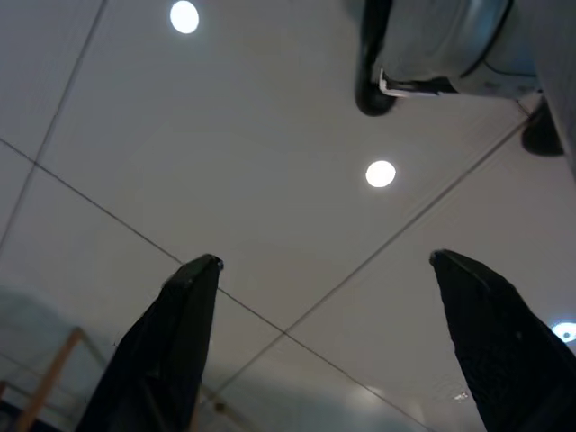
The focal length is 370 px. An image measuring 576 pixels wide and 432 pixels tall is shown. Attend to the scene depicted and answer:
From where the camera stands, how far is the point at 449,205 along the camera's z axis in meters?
0.612

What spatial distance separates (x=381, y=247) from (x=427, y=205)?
0.111 metres

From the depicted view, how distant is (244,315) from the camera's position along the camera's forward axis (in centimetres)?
75.2

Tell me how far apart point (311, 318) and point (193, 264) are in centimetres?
67.7

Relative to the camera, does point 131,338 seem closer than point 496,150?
Yes

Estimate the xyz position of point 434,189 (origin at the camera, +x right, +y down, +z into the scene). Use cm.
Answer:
(23.3, -4.0, 60.1)

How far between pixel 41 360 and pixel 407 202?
90.1 cm

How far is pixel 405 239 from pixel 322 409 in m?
0.490

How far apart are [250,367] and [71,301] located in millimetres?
422

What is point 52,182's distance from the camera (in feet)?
2.220

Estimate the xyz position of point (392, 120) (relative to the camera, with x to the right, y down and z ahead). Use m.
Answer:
(0.154, -0.143, 0.557)

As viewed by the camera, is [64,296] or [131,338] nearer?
[131,338]

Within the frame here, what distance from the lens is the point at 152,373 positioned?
0.065 meters

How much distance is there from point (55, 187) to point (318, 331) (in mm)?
583

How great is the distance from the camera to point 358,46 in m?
0.505

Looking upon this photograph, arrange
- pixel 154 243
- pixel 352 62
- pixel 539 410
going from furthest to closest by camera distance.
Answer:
1. pixel 154 243
2. pixel 352 62
3. pixel 539 410

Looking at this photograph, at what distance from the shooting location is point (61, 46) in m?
0.555

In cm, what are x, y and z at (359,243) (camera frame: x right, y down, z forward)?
(12.1, 5.3, 65.8)

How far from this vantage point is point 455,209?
613mm

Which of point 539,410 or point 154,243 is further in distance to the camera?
point 154,243

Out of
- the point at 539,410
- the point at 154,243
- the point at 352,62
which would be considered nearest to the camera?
the point at 539,410

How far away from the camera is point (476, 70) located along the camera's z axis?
0.204 metres

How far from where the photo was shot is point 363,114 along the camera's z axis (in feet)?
1.819
